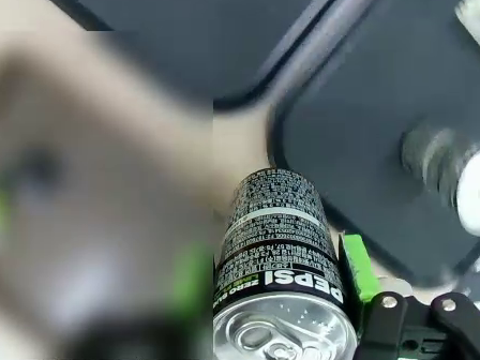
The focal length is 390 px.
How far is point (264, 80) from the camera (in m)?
0.314
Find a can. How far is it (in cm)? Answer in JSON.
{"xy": [284, 331], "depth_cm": 9.8}
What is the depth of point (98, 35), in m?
0.302
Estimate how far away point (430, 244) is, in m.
0.355
